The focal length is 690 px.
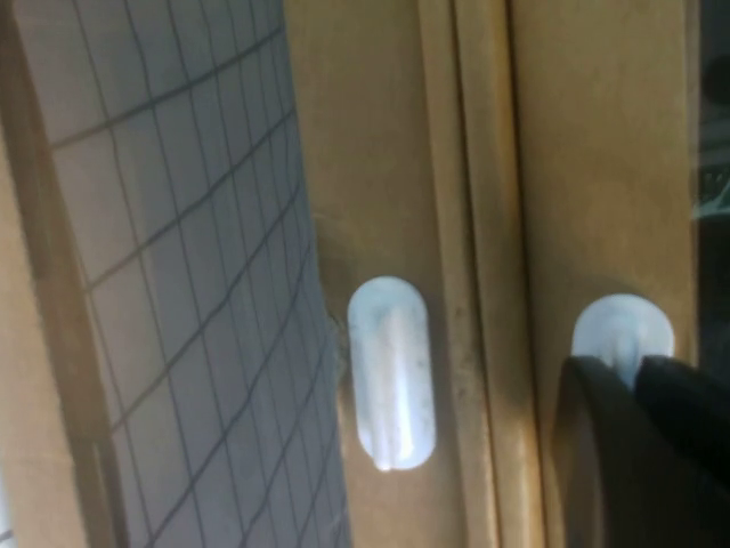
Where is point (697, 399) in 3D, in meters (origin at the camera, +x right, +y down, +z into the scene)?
(0.047, 0.016, 0.096)

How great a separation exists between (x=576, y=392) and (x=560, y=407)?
14 mm

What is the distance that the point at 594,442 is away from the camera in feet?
0.278

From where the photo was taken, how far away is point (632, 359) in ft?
0.361

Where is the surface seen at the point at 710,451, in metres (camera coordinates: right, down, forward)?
(0.041, 0.020, 0.081)

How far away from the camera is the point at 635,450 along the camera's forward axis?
7.6cm

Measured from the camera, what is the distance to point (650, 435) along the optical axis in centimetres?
8.1

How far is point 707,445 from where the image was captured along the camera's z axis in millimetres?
85

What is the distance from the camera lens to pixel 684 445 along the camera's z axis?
8.2 centimetres

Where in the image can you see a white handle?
(621,327)

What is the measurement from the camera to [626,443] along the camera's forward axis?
7.8 centimetres

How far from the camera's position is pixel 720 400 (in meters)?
0.095
